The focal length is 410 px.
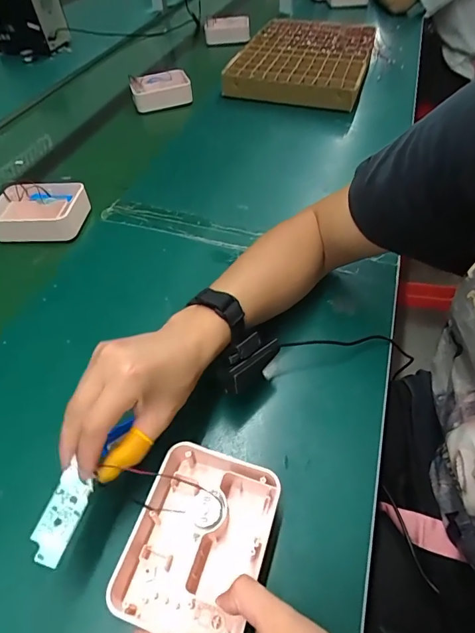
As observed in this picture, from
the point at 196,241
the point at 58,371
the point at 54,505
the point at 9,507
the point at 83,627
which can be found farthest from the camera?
the point at 196,241

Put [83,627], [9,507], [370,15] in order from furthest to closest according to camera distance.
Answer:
[370,15] > [9,507] > [83,627]

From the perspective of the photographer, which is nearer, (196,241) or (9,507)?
(9,507)

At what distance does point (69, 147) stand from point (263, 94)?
404 millimetres

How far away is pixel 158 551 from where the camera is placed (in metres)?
0.331

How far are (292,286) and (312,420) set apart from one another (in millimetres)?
144

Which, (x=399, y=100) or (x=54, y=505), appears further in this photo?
(x=399, y=100)

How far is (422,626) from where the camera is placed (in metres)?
0.395

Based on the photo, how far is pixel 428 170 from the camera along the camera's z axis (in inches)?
13.28

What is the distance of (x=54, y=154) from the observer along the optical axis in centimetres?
77.4

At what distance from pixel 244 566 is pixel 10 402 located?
283 mm

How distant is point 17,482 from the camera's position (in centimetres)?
37.4

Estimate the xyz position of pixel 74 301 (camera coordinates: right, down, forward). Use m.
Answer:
(-0.207, -0.019, 0.518)

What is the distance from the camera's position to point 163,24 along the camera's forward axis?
127.2 cm

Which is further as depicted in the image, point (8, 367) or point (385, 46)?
point (385, 46)

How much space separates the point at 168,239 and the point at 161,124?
1.382ft

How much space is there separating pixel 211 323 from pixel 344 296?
0.731 feet

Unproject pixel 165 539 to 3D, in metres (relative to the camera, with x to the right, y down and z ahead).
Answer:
(-0.059, 0.183, 0.335)

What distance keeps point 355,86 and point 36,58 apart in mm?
861

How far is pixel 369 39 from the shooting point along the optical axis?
0.966m

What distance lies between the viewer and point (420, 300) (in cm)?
128.0

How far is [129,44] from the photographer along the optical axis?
1.201 meters

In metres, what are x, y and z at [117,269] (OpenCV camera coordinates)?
(-0.164, -0.064, 0.558)
